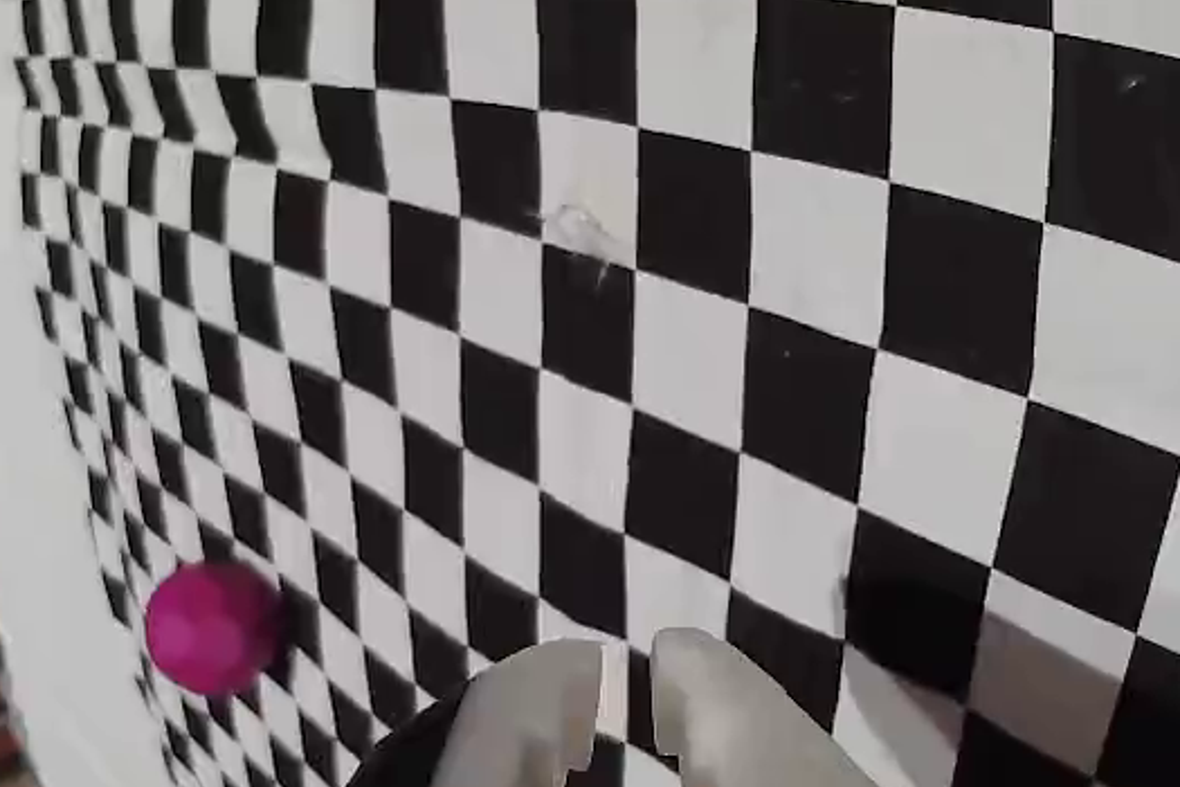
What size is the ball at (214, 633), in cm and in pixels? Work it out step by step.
Real size ≈ 3.3 cm
Edge pixels: (214, 563), (214, 698)
Size in pixels = 698 - 563 = 135 px
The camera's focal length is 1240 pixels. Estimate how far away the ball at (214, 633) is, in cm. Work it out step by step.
Distance from the camera = focal length × real size / size in pixels = 1240 × 3.3 / 135 = 30.3 cm
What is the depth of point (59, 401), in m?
0.40
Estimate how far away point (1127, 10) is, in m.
0.10
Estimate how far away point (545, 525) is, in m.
0.20
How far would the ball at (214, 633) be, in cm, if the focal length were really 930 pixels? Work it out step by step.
Distance from the camera = focal length × real size / size in pixels = 930 × 3.3 / 135 = 22.7 cm
